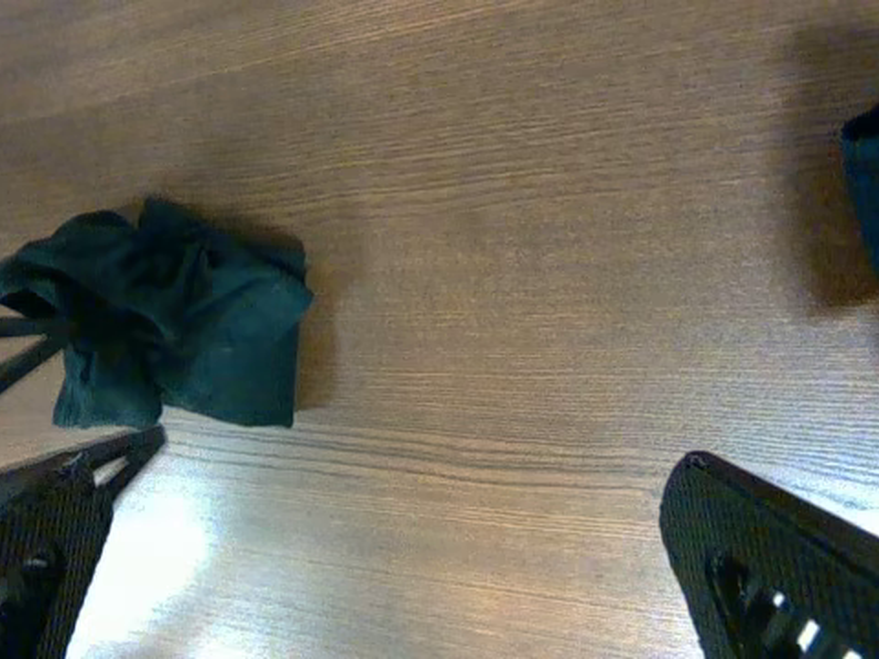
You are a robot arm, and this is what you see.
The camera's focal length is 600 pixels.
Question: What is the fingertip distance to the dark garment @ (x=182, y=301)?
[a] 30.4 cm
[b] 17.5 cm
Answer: a

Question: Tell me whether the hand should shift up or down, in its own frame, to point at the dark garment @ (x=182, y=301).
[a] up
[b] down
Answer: b

